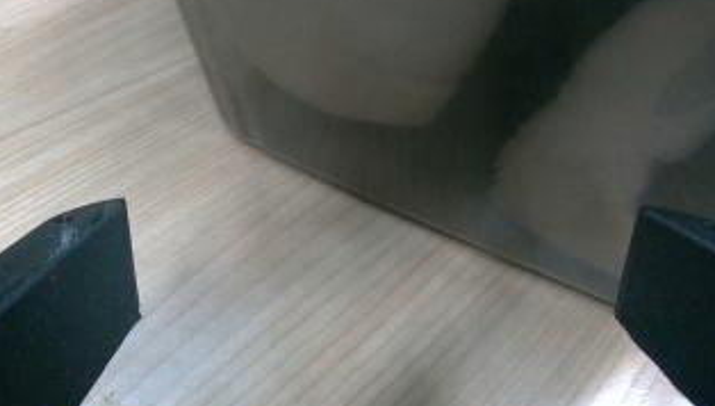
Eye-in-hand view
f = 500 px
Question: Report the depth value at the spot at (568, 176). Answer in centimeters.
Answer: 11 centimeters

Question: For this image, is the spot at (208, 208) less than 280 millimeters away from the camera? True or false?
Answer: True

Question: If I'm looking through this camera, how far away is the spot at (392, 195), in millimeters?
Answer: 169 millimeters

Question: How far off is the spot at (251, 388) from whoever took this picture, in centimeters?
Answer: 14 centimeters

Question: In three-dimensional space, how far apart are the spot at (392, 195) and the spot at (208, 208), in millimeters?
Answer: 65 millimeters

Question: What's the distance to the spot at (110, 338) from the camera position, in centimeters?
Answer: 8 centimeters

